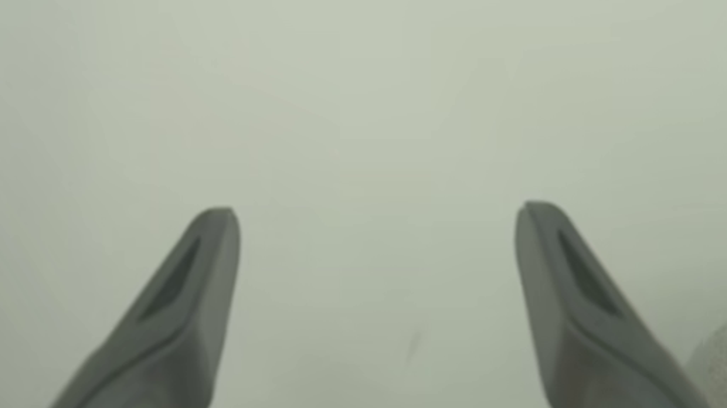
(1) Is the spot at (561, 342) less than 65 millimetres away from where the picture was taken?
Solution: no
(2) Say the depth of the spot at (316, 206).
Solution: about 68.7 centimetres
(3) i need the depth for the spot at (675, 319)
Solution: about 68.3 centimetres
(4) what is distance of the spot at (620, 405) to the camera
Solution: about 7.9 centimetres
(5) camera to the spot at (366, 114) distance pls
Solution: about 64.4 centimetres
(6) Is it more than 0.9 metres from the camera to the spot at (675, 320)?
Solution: no
